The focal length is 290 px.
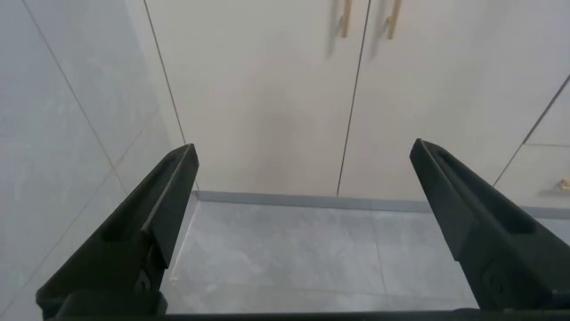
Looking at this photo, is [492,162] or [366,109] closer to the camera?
[366,109]

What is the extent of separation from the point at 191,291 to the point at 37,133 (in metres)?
0.527

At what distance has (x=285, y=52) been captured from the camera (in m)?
0.556

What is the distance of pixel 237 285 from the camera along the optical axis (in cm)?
75.2

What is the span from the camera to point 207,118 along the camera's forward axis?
0.669m

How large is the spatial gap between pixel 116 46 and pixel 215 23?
0.178 meters

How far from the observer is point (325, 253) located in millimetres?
818

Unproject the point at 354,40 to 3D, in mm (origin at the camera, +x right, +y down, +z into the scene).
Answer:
(129, -237, 534)

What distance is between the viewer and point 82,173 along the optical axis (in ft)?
1.430

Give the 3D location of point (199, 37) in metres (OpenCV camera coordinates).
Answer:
(-0.162, -0.248, 0.546)

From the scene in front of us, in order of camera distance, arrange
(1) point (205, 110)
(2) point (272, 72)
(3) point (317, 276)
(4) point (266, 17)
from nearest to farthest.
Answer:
(4) point (266, 17), (2) point (272, 72), (1) point (205, 110), (3) point (317, 276)

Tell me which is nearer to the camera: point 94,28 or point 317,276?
point 94,28

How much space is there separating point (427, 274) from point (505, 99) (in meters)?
0.471

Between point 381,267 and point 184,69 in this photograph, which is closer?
point 184,69

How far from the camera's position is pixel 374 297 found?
28.70 inches

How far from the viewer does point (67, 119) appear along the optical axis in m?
0.401

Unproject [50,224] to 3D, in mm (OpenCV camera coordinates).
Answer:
(-316, 76, 383)

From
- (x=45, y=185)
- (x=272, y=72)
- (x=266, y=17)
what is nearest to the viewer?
(x=45, y=185)

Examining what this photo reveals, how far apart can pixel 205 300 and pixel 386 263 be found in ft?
1.613

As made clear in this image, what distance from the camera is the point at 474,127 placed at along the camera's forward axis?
2.117 feet

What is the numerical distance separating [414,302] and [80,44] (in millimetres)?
867

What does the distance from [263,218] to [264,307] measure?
10.39 inches

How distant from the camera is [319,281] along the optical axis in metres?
0.760
